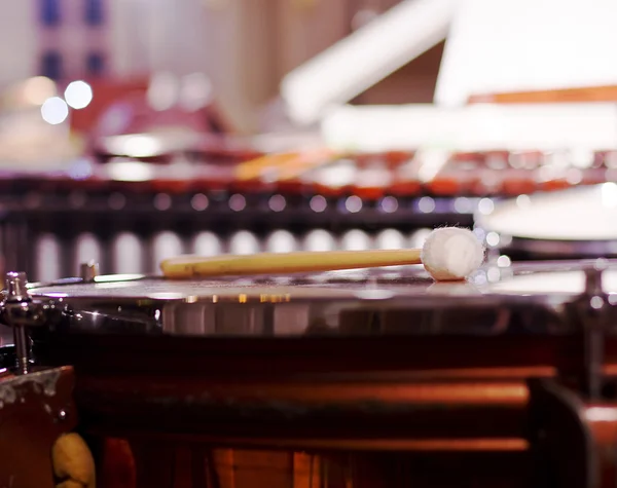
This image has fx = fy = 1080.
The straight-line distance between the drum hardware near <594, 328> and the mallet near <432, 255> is 14.9cm.
